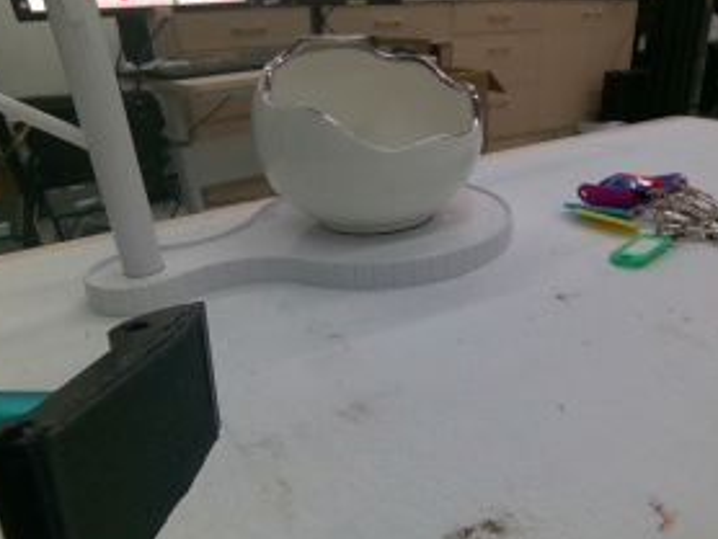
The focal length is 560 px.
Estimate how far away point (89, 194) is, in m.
1.542
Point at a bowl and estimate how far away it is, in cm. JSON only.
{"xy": [368, 122], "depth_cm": 37.9}
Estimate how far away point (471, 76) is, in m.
2.262
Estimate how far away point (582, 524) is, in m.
0.162
